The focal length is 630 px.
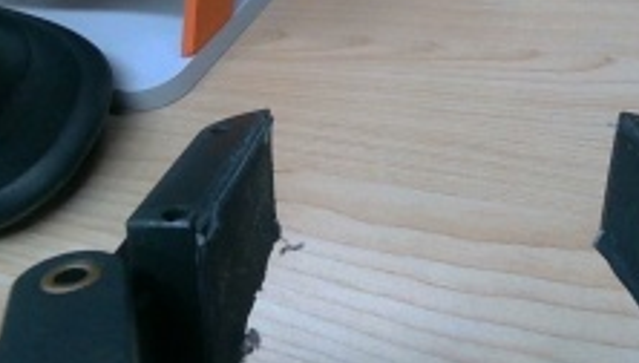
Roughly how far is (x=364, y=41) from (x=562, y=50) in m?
0.099

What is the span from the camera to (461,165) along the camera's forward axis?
0.246 m

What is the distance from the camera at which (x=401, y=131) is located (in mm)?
267

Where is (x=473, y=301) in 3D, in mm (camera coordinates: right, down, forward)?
(51, 39, 204)

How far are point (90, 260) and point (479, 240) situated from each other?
16.9cm

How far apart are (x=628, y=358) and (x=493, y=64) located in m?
0.150

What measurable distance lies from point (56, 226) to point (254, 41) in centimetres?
13.8

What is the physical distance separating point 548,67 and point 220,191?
23.6 cm

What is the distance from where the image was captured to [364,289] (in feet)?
0.711

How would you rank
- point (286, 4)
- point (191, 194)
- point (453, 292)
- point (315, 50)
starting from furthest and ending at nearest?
point (286, 4) → point (315, 50) → point (453, 292) → point (191, 194)

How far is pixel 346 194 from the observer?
0.248 meters

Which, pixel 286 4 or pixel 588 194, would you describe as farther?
pixel 286 4

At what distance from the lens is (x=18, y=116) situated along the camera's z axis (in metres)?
0.293

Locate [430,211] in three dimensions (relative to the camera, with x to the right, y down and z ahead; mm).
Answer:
(42, 11, 233)

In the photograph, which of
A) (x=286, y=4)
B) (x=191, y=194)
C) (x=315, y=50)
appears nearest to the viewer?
(x=191, y=194)

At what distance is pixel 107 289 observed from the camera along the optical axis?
68mm

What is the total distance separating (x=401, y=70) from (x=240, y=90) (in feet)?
0.261

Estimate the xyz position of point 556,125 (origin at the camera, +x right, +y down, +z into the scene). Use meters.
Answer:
(0.098, -0.023, 0.250)

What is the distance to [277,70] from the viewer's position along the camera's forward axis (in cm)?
31.5

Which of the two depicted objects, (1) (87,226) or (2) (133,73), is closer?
(1) (87,226)

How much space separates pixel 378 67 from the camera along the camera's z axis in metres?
0.302

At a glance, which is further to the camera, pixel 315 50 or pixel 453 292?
pixel 315 50

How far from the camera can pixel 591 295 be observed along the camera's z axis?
0.644 feet
